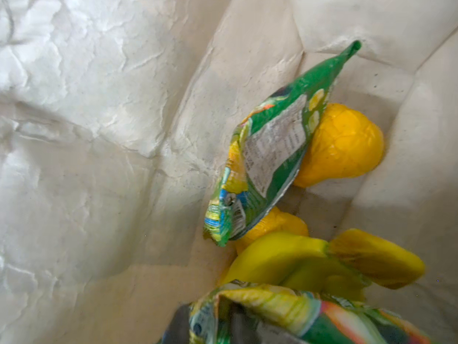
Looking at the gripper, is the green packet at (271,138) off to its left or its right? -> Right
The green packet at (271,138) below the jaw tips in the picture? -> No
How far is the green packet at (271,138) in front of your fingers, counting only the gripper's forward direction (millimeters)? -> Roughly 95 millimetres
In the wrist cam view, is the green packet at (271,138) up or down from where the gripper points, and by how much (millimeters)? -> 34 millimetres up
